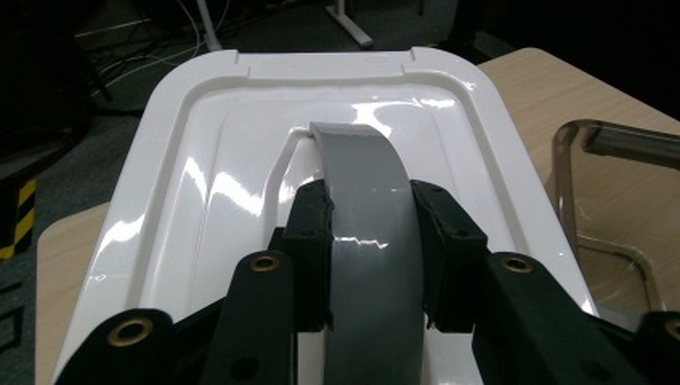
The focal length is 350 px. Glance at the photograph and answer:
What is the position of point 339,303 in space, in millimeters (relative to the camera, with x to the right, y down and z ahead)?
(0, 26, 81)

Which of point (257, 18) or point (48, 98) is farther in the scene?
point (257, 18)

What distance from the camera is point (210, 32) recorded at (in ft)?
5.984

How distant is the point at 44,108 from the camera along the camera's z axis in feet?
4.444

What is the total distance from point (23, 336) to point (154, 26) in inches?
67.70

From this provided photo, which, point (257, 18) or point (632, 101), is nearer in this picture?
point (632, 101)

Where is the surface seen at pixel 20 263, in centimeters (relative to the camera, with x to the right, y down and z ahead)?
(-100.2, 22.2, 108.2)

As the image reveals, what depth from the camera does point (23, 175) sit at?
4.331ft

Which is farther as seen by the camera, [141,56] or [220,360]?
[141,56]

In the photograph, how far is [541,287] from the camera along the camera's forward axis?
65 millimetres

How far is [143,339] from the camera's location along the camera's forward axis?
56 mm

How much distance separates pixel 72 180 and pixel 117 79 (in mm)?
691

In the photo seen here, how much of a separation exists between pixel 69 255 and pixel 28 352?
32.95 inches

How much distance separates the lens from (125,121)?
5.036 ft

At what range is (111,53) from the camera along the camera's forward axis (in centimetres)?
190.4

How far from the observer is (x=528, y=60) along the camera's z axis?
0.598 metres
